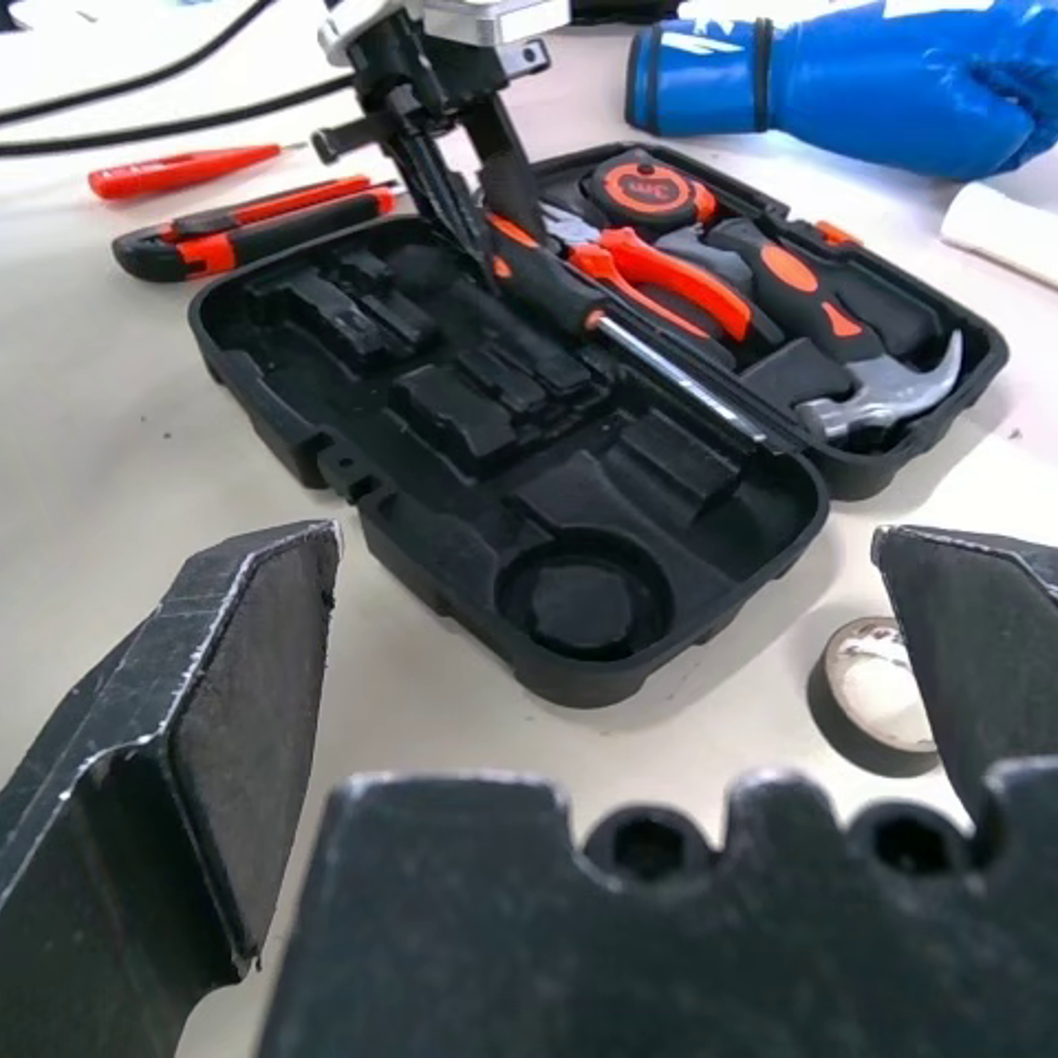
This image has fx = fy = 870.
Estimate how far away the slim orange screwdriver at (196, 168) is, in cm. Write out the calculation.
Physical size ≈ 10.1 cm
Opposite edges: (90, 189), (280, 153)
Size in pixels = √((280 - 90)² + (189 - 153)²) = 193 px
Depth = focal length · physical size / size in pixels = 870 · 10.1 / 193 = 45.5 cm
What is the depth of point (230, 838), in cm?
6.4
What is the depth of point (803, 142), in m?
0.518
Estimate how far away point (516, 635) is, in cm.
26.1
